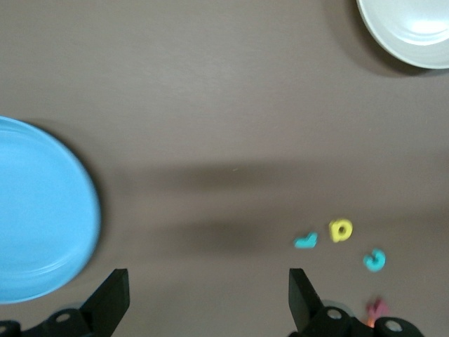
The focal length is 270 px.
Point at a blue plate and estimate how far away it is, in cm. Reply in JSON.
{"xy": [49, 199], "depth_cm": 29.4}
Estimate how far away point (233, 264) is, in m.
0.334
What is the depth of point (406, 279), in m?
0.361
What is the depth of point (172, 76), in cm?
28.9
